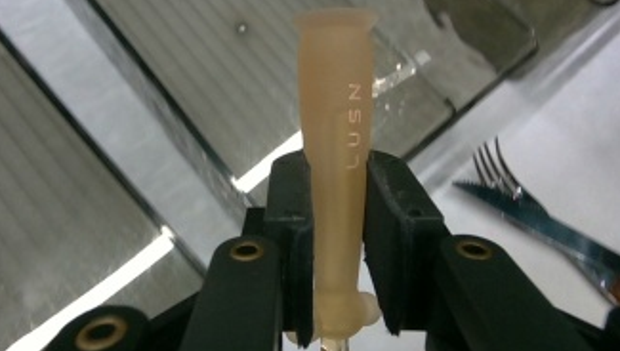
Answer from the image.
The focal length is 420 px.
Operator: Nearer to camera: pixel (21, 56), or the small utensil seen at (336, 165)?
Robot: The small utensil seen at (336, 165)
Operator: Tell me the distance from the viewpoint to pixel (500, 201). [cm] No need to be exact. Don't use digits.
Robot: Twenty-four centimetres
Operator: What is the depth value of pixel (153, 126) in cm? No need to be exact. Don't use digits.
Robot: Twenty-three centimetres
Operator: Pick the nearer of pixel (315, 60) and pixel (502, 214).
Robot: Pixel (315, 60)
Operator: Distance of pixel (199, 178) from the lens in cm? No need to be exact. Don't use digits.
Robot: Twenty-two centimetres
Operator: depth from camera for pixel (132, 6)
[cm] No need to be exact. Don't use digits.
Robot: Twenty-five centimetres
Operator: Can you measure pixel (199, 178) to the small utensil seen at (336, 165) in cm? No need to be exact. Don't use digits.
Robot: Fifteen centimetres
